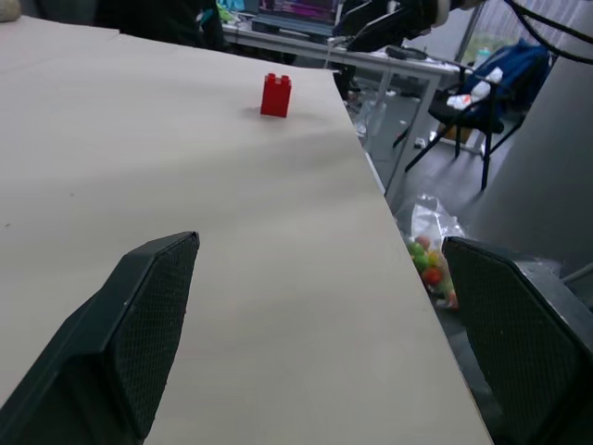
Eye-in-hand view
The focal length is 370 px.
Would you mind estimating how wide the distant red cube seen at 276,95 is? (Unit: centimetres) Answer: It's about 2.8 centimetres across.
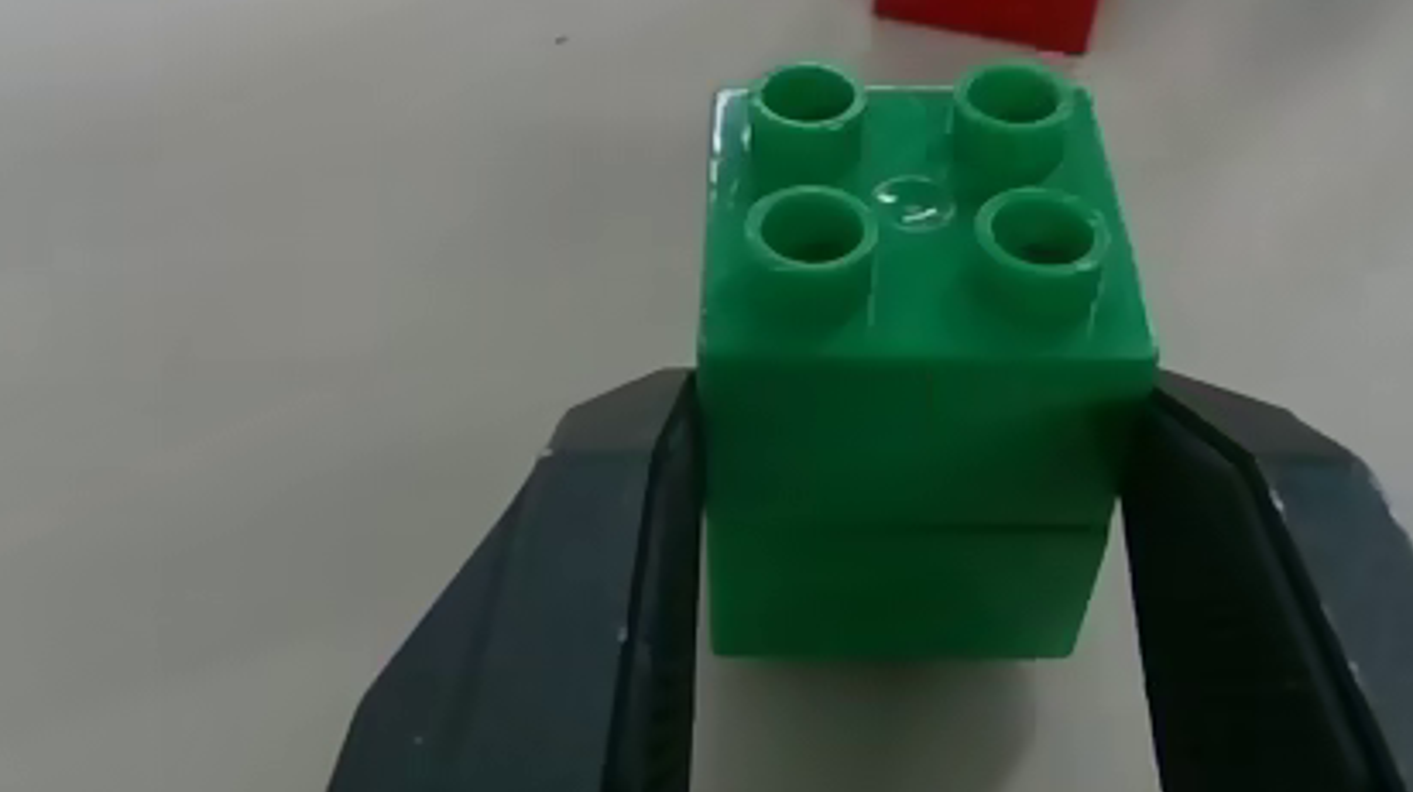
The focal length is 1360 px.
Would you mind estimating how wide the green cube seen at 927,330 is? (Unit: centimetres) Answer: It's about 3.1 centimetres across.
